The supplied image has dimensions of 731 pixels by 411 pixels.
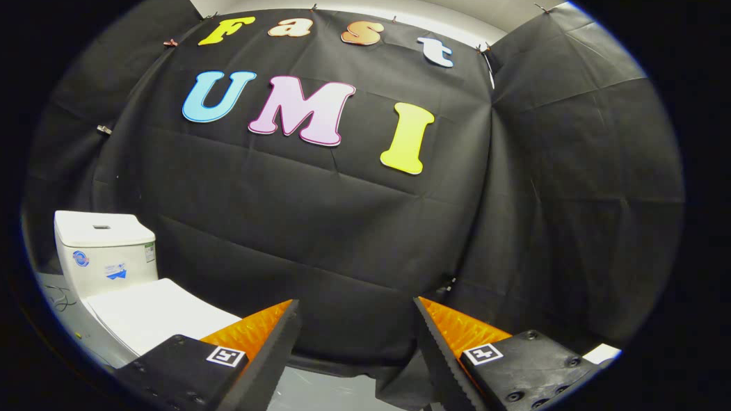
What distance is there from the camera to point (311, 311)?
70.5 centimetres

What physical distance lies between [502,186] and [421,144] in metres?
0.37

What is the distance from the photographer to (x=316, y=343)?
2.279 feet

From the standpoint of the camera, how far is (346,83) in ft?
2.62

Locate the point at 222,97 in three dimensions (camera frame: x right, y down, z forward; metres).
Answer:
(-0.596, -0.525, 0.719)

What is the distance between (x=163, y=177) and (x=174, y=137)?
0.21 m

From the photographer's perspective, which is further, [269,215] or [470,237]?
[470,237]

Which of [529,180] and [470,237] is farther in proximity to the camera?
[470,237]

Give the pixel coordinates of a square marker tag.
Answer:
(226,356)

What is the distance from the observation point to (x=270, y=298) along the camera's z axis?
2.266 ft

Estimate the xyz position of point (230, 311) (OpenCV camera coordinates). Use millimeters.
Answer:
(-504, 459, 660)

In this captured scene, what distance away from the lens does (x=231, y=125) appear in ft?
2.36

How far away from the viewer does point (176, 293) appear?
0.41 metres

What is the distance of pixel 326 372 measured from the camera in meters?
0.64

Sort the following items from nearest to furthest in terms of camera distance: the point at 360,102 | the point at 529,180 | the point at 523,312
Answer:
the point at 523,312 < the point at 529,180 < the point at 360,102

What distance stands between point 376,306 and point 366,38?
136.7 centimetres

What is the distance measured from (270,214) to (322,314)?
1.449 ft

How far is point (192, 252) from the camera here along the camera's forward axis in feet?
2.16
